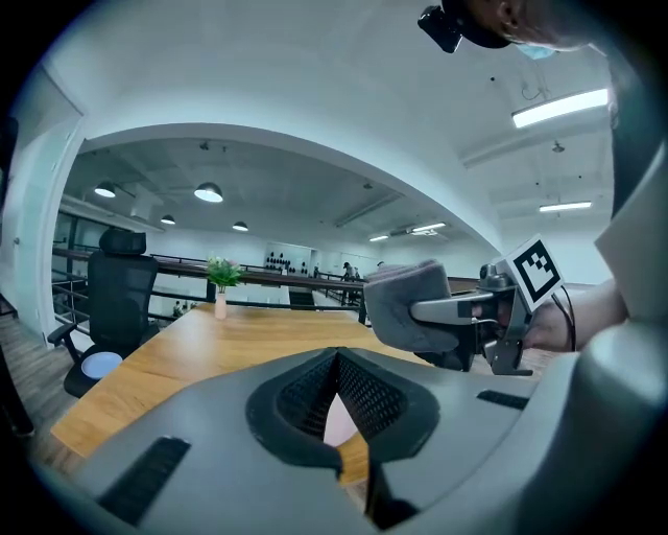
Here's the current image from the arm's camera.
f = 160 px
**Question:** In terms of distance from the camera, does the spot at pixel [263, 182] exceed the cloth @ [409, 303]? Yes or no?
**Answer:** yes

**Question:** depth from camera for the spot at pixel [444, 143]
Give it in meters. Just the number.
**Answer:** 1.812

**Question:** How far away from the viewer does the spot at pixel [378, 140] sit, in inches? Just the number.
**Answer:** 55.8

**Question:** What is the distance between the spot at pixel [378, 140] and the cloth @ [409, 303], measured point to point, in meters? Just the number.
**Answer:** 1.942

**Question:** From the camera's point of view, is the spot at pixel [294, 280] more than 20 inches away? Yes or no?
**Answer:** yes

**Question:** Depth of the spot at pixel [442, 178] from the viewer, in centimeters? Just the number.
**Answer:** 188.0

